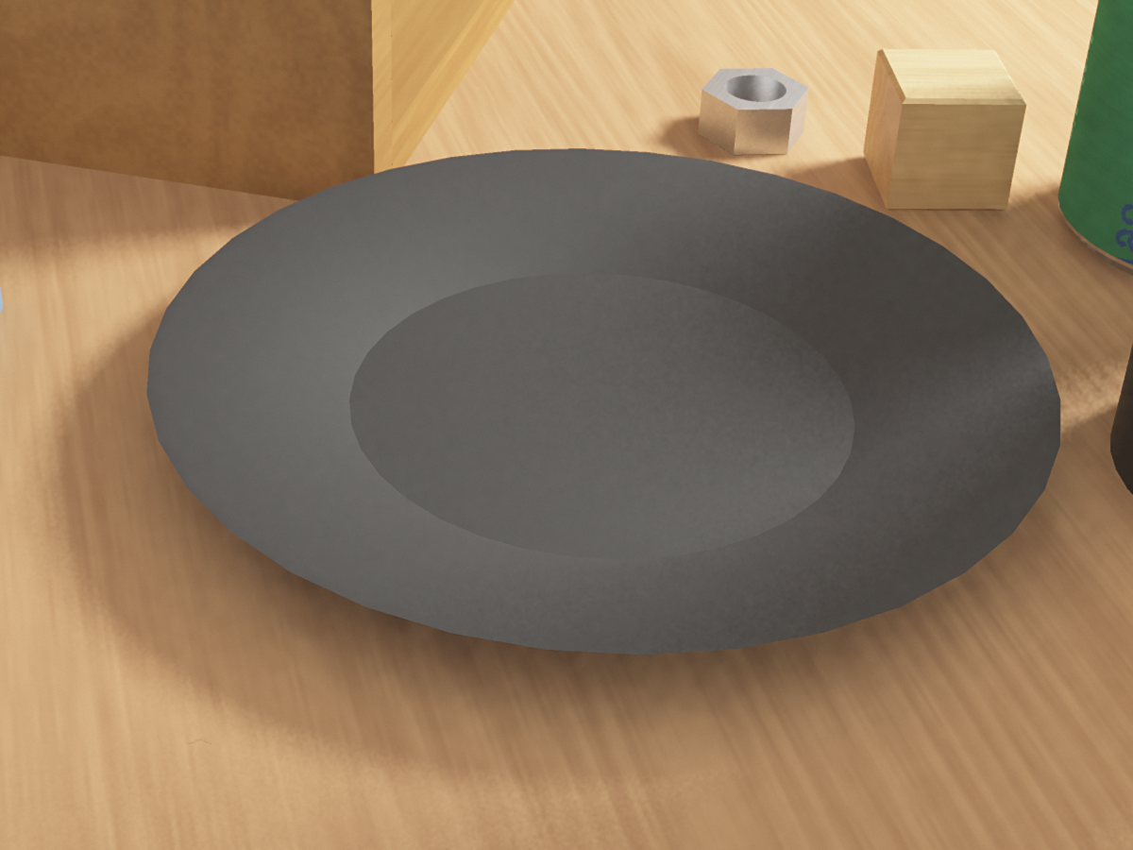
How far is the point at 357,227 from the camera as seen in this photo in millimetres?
459

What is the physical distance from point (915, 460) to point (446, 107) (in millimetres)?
204

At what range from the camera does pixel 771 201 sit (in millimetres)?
475

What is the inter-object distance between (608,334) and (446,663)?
112 millimetres

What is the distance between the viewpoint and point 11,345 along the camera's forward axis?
43.6 cm

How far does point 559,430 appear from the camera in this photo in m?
0.410

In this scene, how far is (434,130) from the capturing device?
53.1 cm

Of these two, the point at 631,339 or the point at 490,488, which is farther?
the point at 631,339

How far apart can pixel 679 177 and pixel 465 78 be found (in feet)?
0.334

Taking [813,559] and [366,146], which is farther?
[366,146]

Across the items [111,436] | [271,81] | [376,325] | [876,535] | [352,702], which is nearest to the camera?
[352,702]

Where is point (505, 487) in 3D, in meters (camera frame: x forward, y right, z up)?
(0.393, -0.012, -0.013)

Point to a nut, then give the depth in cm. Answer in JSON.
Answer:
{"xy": [752, 110], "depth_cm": 51.9}

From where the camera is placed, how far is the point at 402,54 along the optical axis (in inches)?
21.09

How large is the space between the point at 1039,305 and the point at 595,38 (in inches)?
7.09

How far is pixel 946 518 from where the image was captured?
0.375m

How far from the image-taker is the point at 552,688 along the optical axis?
35.1 cm

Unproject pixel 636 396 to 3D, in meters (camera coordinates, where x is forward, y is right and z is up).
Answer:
(0.422, 0.015, 0.006)
